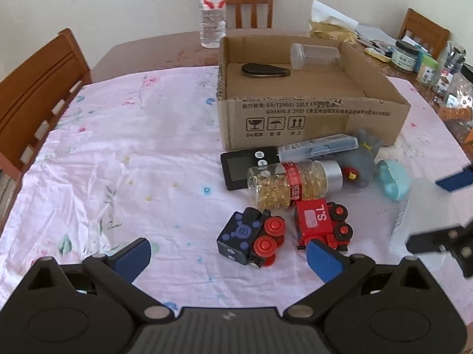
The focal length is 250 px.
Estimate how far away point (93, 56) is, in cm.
118.0
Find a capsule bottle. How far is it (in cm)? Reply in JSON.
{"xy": [293, 184], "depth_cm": 21.7}
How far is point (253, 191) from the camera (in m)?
0.232
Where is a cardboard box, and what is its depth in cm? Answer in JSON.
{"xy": [309, 117], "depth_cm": 25.9}
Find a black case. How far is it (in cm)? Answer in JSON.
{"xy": [264, 70], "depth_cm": 38.9}
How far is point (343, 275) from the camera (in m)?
0.077
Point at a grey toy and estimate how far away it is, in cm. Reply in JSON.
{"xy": [359, 166], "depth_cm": 23.2}
